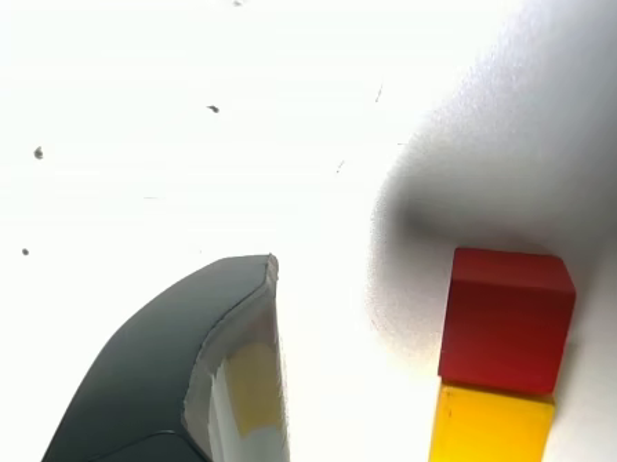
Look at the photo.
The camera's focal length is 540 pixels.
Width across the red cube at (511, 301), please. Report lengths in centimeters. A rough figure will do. 4 cm
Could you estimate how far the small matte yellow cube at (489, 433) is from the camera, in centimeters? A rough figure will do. 20 cm
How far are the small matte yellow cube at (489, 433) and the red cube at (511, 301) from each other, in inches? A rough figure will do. 2 in
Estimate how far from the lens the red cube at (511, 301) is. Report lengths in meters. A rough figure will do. 0.18 m
